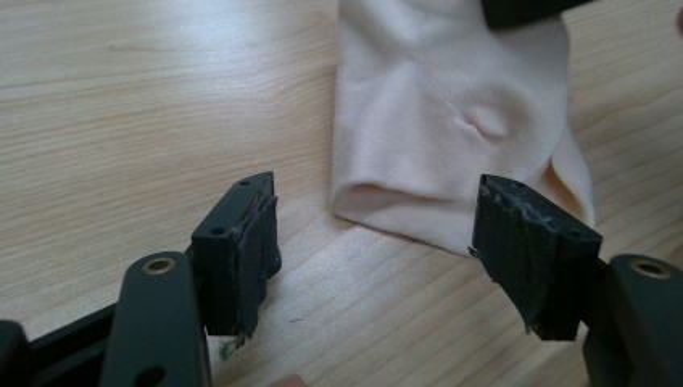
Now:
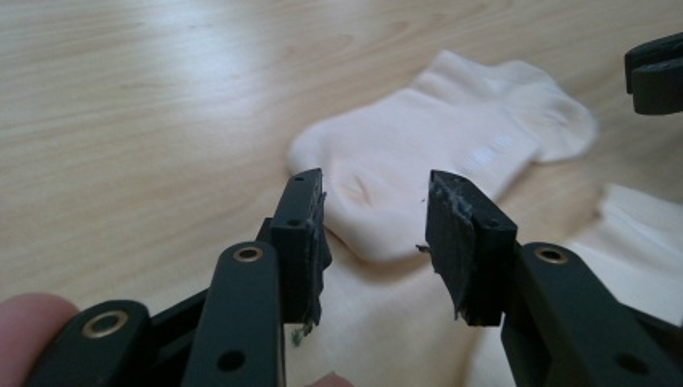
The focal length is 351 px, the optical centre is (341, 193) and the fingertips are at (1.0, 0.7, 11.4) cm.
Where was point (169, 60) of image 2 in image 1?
[171, 18]
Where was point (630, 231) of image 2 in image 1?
out of view
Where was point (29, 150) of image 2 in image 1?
out of view
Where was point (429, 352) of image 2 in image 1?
out of view
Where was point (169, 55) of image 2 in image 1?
[171, 12]
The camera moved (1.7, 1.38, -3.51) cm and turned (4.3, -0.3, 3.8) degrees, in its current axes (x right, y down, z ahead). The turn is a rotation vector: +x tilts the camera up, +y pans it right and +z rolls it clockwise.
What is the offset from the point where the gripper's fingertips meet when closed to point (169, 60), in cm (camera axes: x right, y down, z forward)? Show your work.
In image 1: (171, 18)
Lens distortion: small
With the camera's turn undone = (171, 18) rotated by (-4.3, 0.3, -3.8) degrees = (169, 61)
Disparity in y = 61 - 60 = 1 px, too small to triangulate
Estimated depth ≈ 19.8 cm
Right of the camera = (x - centre x) × depth / focal length = (169 - 341) × 19.8 / 351 = -9.7 cm
Down from the camera = (y - centre y) × depth / focal length = (60 - 193) × 19.8 / 351 = -7.5 cm
Offset = (right, down, depth) - fingertips = (-9.7, -7.5, 19.8) - (1.0, 0.7, 11.4) = (-10.7, -8.2, 8.4) cm
Between the fingers? no
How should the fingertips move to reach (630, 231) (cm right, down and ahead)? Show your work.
In image 1: out of view, so can't triangulate
Estimated depth ≈ 15.6 cm
Right of the camera ≈ 13.0 cm
Down from the camera ≈ 1.7 cm
Offset = (right, down, depth) - fingertips = (13.0, 1.7, 15.6) - (1.0, 0.7, 11.4) = (12.0, 1.0, 4.2) cm
Between the fingers? no
